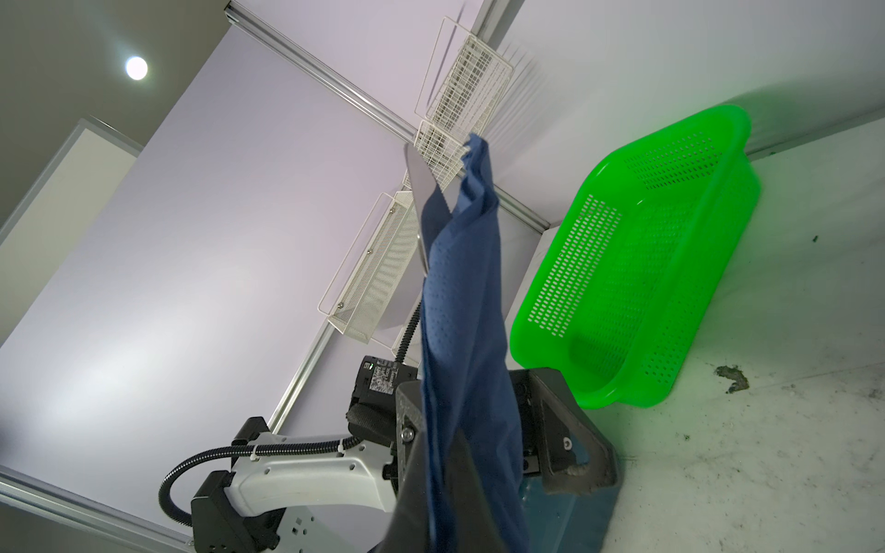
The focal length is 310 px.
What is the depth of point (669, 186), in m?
0.488
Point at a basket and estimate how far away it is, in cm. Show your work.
Pixel: (622, 289)
Endpoints: (567, 214), (717, 283)
Apparent size = sqrt((717 - 567)**2 + (283 - 214)**2) = 165 px
True size ~ 24.8 cm
Depth = focal length * true size / apparent size = 310 * 24.8 / 165 = 46.6 cm
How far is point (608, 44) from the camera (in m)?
0.406
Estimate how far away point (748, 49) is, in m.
0.338
